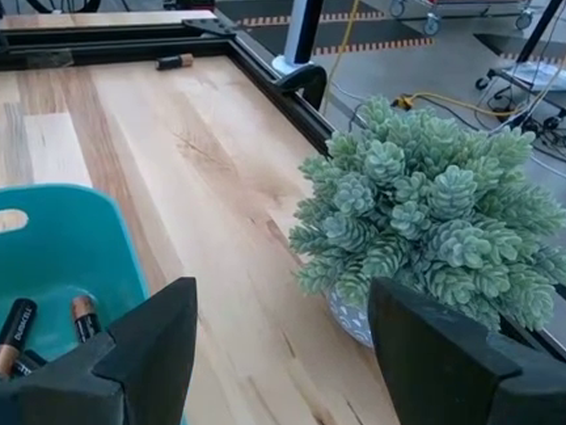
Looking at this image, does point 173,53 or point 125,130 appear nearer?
point 125,130

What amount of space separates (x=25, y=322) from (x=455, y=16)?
14.498 feet

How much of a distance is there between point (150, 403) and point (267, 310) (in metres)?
0.223

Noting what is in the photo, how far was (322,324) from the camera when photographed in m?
0.290

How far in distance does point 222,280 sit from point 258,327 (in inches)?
1.77

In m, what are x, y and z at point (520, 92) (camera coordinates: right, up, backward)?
(1.496, 0.758, -2.853)

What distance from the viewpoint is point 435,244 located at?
7.90 inches

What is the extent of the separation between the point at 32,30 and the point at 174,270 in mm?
410

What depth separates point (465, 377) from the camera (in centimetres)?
6.8

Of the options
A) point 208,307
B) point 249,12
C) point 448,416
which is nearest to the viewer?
point 448,416

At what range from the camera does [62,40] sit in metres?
0.516

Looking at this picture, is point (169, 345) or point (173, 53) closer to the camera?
point (169, 345)

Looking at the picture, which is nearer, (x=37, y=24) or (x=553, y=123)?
(x=37, y=24)

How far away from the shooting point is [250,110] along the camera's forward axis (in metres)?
0.490

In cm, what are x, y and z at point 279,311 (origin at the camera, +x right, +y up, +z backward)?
(-0.3, -6.8, -29.0)

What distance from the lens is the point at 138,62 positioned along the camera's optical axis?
53.1 centimetres

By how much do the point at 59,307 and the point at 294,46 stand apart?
8.470ft

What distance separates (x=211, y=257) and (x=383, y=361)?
231 millimetres

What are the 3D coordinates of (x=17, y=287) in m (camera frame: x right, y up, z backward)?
(-0.164, -0.047, -0.245)

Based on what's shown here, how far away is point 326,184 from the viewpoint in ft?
0.778

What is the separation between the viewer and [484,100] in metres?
2.886

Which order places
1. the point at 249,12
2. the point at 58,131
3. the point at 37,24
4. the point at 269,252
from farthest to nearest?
the point at 249,12 > the point at 37,24 > the point at 58,131 > the point at 269,252

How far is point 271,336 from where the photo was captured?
0.275 m
